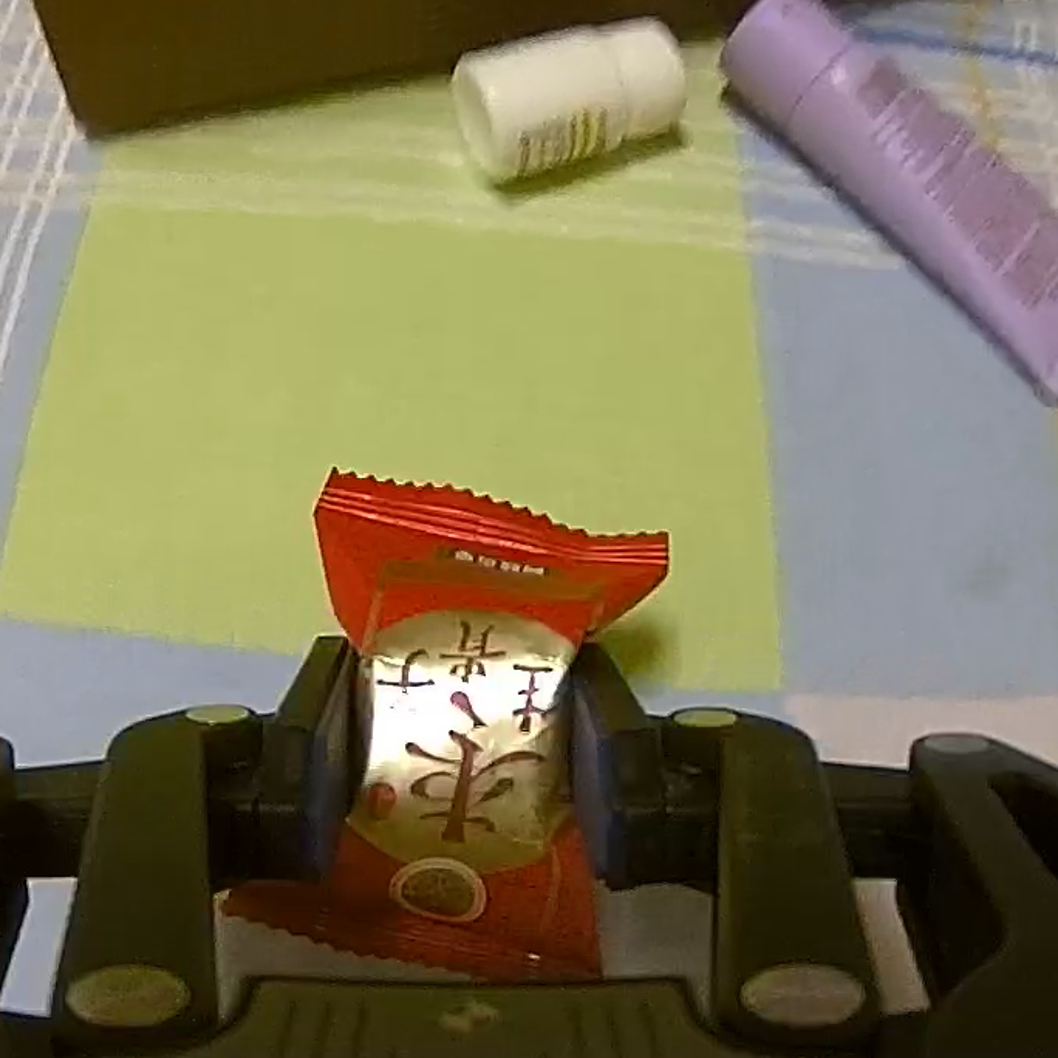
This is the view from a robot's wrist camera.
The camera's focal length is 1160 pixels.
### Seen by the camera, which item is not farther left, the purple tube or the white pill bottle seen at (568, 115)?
the purple tube

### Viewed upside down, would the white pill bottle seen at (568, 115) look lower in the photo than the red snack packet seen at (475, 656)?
yes

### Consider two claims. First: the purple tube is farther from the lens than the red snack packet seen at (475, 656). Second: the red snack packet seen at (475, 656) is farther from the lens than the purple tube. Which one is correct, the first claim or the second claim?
the first claim

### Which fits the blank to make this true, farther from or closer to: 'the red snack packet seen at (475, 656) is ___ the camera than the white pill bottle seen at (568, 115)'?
closer to

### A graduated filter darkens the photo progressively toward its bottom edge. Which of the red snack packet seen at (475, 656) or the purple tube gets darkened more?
the red snack packet

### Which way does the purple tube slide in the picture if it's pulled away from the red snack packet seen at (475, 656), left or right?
right

